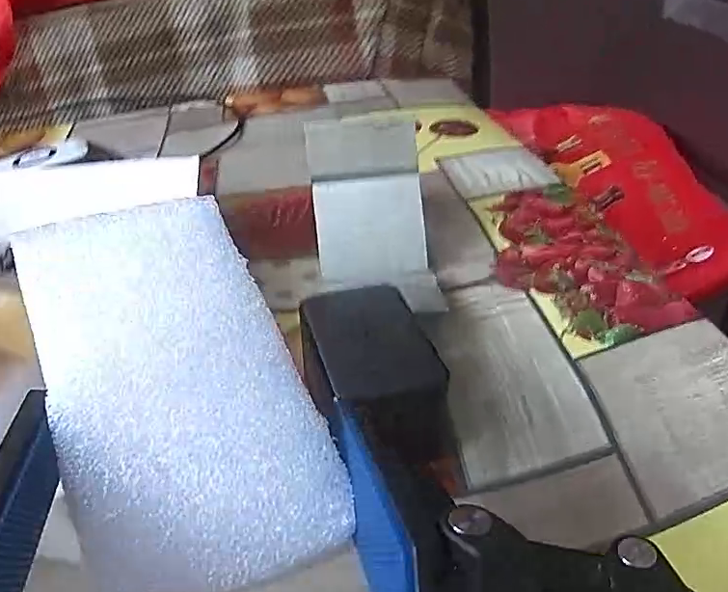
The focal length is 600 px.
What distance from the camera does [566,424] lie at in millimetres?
214

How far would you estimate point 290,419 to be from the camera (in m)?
0.109

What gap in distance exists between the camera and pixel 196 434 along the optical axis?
10.3 cm

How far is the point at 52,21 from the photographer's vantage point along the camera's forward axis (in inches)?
23.10

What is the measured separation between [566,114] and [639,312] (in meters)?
0.484

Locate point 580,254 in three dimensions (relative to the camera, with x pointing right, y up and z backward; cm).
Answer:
(11.8, 2.0, -30.5)

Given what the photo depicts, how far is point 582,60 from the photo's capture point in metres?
0.682

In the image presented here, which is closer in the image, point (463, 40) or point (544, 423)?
point (544, 423)

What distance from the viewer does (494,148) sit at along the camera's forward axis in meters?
0.427

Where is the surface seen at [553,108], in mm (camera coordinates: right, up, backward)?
(243, 218, -680)

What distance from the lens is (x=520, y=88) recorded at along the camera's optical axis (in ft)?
2.271

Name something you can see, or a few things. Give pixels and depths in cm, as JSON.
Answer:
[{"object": "fruit-patterned table", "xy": [686, 397], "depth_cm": 21.0}, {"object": "black box", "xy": [373, 346], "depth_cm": 20.8}, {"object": "folded grey card", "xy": [368, 206], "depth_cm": 29.8}]

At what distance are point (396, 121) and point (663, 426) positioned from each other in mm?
185

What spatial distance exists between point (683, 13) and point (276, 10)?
45.9 centimetres

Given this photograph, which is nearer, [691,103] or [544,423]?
[544,423]

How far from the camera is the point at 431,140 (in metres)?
0.444

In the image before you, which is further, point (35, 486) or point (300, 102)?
point (300, 102)
